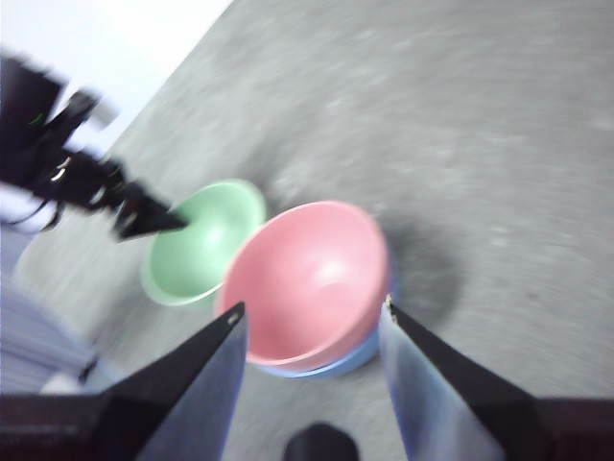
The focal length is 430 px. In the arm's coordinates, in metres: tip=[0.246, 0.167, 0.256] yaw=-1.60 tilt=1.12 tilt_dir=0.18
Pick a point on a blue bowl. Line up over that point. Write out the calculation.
Blue bowl: at (355, 357)
Going straight down, the gripper lands: below the picture
Offset right in the picture ≈ -0.044 m
Offset up in the picture ≈ 0.066 m
Picture right, in the arm's axes = (cos(yaw), sin(yaw)) = (cos(-1.60), sin(-1.60)) = (-0.029, -1.000)
Picture up, in the arm's axes = (-sin(yaw), cos(yaw)) = (1.000, -0.029)
Move = offset right × picture right + offset up × picture up = -0.044 × (-0.029, -1.000) + 0.066 × (1.000, -0.029) = (0.067, 0.042) m
New position = tip + move = (0.246, 0.167) + (0.067, 0.042) = (0.313, 0.209) m
Distance to move = √(0.067² + 0.042²) = 0.079 m
Lined up already (within 0.02 m)? 0.079 ≥ 0.02, so no
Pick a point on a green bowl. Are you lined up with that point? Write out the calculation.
Green bowl: at (200, 241)
Going straight down, the gripper lands: below the picture
Offset right in the picture ≈ -0.241 m
Offset up in the picture ≈ 0.260 m
Picture right, in the arm's axes = (cos(yaw), sin(yaw)) = (cos(-1.60), sin(-1.60)) = (-0.029, -1.000)
Picture up, in the arm's axes = (-sin(yaw), cos(yaw)) = (1.000, -0.029)
Move = offset right × picture right + offset up × picture up = -0.241 × (-0.029, -1.000) + 0.260 × (1.000, -0.029) = (0.267, 0.233) m
New position = tip + move = (0.246, 0.167) + (0.267, 0.233) = (0.513, 0.400) m
Distance to move = √(0.267² + 0.233²) = 0.354 m
Lined up (within 0.02 m)? 0.354 ≥ 0.02, so no
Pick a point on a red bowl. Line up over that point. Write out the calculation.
Red bowl: at (307, 269)
Going straight down, the gripper lands: below the picture
Offset right in the picture ≈ -0.095 m
Offset up in the picture ≈ 0.175 m
Picture right, in the arm's axes = (cos(yaw), sin(yaw)) = (cos(-1.60), sin(-1.60)) = (-0.029, -1.000)
Picture up, in the arm's axes = (-sin(yaw), cos(yaw)) = (1.000, -0.029)
Move = offset right × picture right + offset up × picture up = -0.095 × (-0.029, -1.000) + 0.175 × (1.000, -0.029) = (0.178, 0.090) m
New position = tip + move = (0.246, 0.167) + (0.178, 0.090) = (0.424, 0.257) m
Distance to move = √(0.178² + 0.090²) = 0.199 m
Lined up already (within 0.02 m)? 0.199 ≥ 0.02, so no
